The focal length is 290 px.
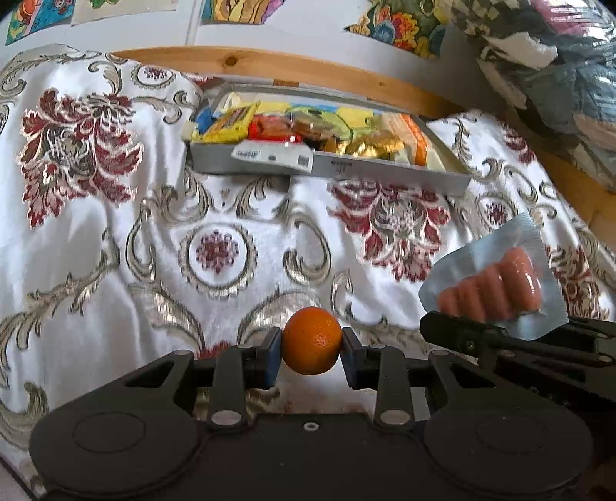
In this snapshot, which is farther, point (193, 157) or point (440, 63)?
point (440, 63)

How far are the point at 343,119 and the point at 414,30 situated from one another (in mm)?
324

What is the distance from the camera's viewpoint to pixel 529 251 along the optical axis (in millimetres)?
119

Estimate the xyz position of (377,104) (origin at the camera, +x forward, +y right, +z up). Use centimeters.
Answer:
(47.8, 12.6, 30.6)

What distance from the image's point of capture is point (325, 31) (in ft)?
1.44

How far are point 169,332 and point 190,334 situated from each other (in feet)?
0.05

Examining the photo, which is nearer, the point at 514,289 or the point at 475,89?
the point at 514,289

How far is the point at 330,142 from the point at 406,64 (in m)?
0.40

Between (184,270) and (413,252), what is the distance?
0.22 m

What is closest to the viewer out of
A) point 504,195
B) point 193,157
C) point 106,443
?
point 106,443

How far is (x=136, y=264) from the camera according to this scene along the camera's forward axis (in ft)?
0.64

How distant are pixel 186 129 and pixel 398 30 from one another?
0.52m

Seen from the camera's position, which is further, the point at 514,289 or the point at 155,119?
the point at 155,119

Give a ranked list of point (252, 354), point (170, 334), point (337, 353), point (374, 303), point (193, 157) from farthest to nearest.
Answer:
point (193, 157) > point (374, 303) > point (170, 334) > point (337, 353) > point (252, 354)

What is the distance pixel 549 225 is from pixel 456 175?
0.15 meters

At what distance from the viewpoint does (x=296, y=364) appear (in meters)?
0.13

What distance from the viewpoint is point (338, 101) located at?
0.47 metres

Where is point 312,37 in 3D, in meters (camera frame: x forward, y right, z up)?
(0.444, 0.003, 0.456)

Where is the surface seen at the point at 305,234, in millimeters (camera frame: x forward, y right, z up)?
(251, -5, 27)

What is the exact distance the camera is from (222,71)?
1.318 ft

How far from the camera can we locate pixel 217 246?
8.73 inches

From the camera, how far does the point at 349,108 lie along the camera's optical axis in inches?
18.72

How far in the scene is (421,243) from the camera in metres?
0.29
